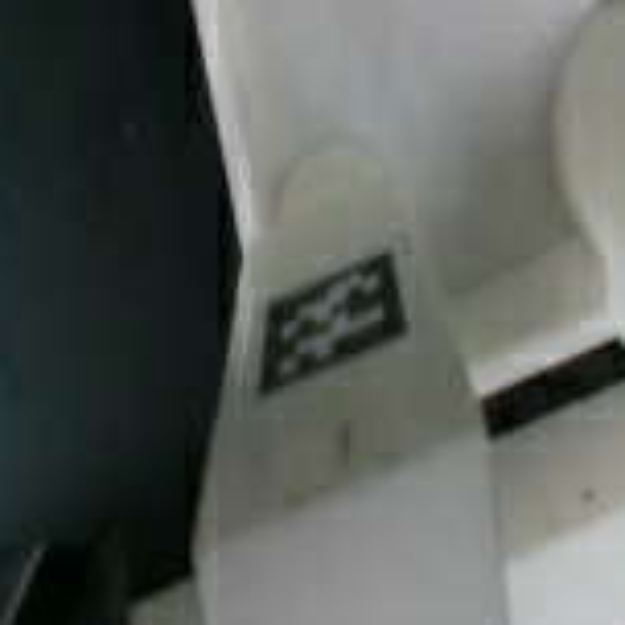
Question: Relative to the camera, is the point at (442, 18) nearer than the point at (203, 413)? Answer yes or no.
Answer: Yes

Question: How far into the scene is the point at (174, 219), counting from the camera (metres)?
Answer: Roughly 0.154 metres.

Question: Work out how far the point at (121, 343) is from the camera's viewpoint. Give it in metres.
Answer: About 0.160 metres.

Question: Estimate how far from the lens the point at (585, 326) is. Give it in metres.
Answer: The point at (585, 326) sits about 0.130 metres away.

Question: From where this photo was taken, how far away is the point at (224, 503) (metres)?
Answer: Depth: 0.075 metres.

